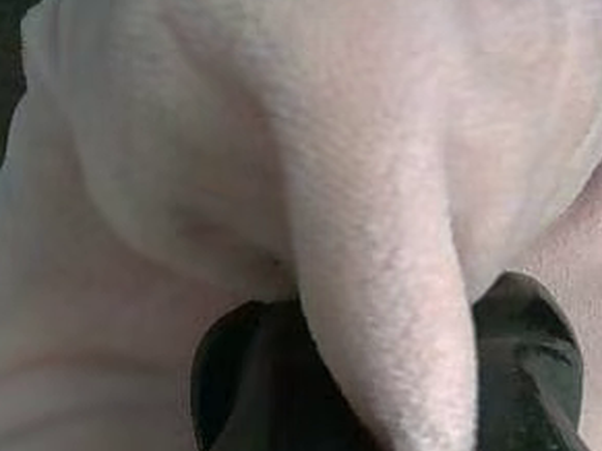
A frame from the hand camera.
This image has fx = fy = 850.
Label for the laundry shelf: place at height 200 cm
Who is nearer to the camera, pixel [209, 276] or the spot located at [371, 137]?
The spot located at [371, 137].
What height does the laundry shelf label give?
The label gives a height of 200 cm.
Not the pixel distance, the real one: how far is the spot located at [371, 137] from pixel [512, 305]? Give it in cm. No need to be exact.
2 cm.
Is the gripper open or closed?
The gripper looks open, with its two fingers spread apart.
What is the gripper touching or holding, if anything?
It appears to be touching a soft, fabric-like item, with a fold of it between the fingers.
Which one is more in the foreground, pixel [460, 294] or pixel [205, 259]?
Pixel [460, 294].
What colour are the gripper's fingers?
Black or very dark grey
